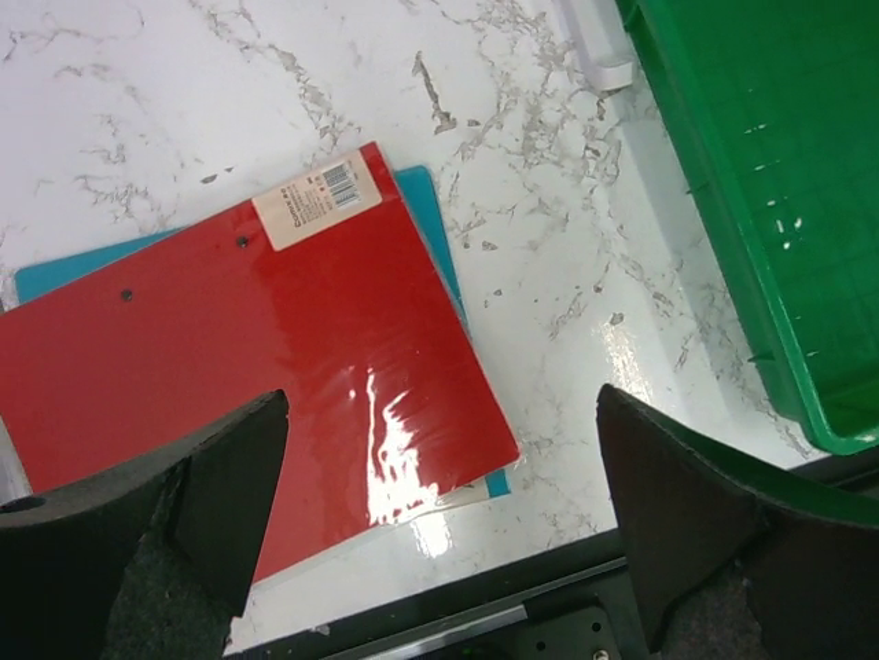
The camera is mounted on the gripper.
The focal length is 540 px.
If a person has spotted the red folder, is looking leftward in the picture the right advice for finding the paper tag located at (319,200)?
No.
If the photo were cut along a vertical line running between the red folder and the paper tag located at (319,200), which piece would hold the paper tag located at (319,200), the right or left one?
Right.
A person stands in front of the camera, facing it. Which of their hands, right or left, is nearer to the green plastic tray located at (764,85)?
Left.
Treating the picture as a map oriented with south at the top, which is further south: the red folder or the paper tag located at (319,200)?
The paper tag.
